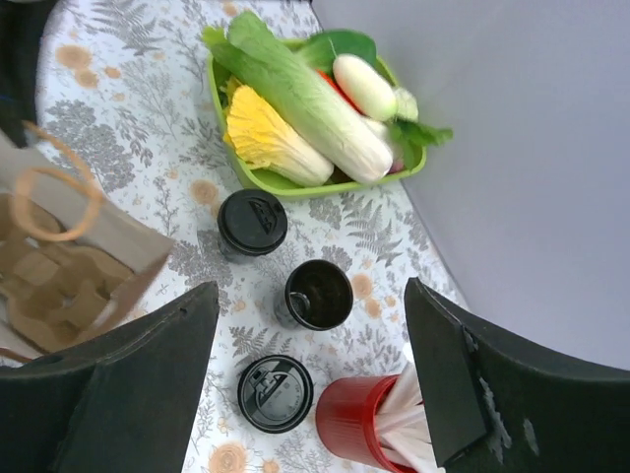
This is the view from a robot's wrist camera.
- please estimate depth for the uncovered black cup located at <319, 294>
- about 552 mm
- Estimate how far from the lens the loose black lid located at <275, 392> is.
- about 489 mm
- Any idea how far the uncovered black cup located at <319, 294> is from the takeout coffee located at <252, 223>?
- about 146 mm
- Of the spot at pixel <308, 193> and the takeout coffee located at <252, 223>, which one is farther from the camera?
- the spot at pixel <308, 193>
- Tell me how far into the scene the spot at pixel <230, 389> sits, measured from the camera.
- about 501 mm
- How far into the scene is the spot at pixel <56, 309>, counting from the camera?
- about 381 mm
